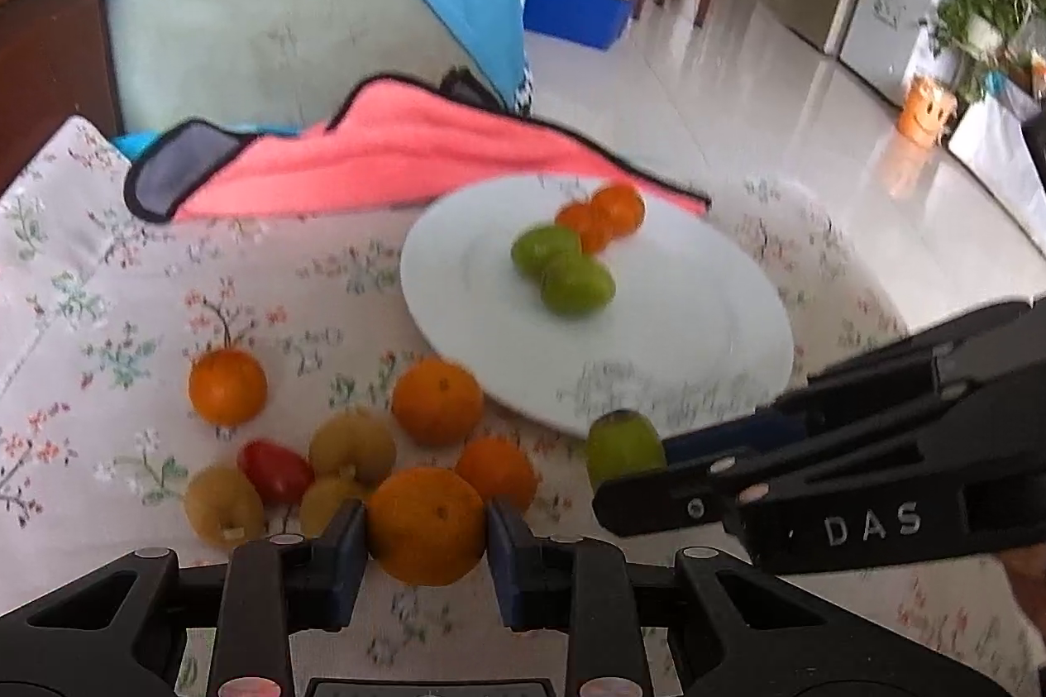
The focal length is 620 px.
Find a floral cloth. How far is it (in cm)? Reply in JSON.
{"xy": [28, 440], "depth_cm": 22.1}
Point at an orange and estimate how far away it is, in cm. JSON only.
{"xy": [423, 517], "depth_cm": 13.8}
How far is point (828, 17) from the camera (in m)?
2.17
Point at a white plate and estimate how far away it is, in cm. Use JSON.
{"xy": [690, 342], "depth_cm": 28.8}
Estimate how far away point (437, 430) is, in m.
0.23
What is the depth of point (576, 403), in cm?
24.6
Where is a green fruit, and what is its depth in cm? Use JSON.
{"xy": [538, 245], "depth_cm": 29.4}
